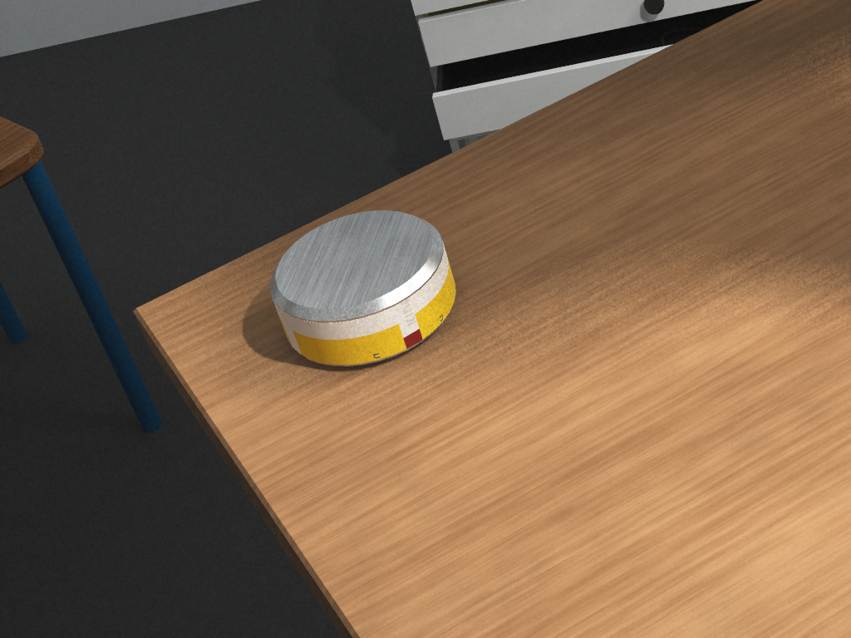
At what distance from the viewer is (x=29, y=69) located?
3.135 meters

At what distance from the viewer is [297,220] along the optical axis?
2406mm

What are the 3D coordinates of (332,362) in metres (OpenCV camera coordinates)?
(-0.043, 0.020, 0.701)

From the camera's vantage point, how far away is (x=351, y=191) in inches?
95.94

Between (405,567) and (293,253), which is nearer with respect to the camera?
(405,567)

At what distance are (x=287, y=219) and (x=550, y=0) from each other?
0.603 m

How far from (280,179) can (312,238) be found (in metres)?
1.809

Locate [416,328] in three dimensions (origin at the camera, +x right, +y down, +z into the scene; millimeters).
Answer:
(-4, 4, 695)

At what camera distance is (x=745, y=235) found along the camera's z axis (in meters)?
0.712

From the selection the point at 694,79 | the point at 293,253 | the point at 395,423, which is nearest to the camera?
the point at 395,423

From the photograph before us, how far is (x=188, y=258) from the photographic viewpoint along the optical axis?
2.396 meters

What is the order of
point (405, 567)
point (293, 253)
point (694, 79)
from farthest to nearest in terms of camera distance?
point (694, 79), point (293, 253), point (405, 567)

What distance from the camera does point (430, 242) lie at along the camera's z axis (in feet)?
2.322

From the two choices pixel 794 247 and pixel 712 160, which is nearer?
pixel 794 247

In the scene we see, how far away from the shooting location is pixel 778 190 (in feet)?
2.406

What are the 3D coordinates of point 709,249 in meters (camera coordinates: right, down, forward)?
(0.133, -0.033, 0.710)

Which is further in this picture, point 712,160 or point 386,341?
point 712,160

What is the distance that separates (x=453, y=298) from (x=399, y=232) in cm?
4.1

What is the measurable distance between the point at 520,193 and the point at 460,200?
32mm

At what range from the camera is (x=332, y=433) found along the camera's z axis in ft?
2.201

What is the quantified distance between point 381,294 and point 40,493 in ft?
4.735

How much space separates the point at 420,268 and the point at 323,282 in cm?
4.7

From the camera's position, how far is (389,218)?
0.733 m
